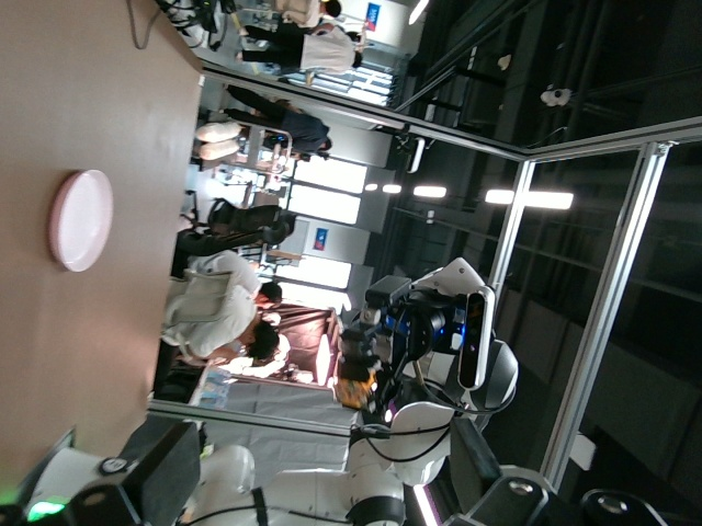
Guess how far point (151, 317) is from the lens.
Answer:
1378 millimetres.
How much is the distance from point (25, 38) to point (191, 486)?
Answer:
663 millimetres.
What distance is there between point (242, 269) and point (241, 424)?
Answer:
1368 millimetres.
How far from point (90, 55) is point (42, 299)?
Answer:
417 millimetres.
Give the depth of point (42, 299) relative to the camera.
Answer:
703 millimetres.
From the camera's viewpoint, is point (241, 424) closer in than point (242, 269)? Yes or no?
Answer:
Yes.
In this photo, does point (90, 55) lie less than 300 millimetres from the point the shot was taken from? Yes or no?
Answer:
No.
Depth comparison between point (191, 486) and point (25, 38): which is farther?
Answer:
Point (25, 38).
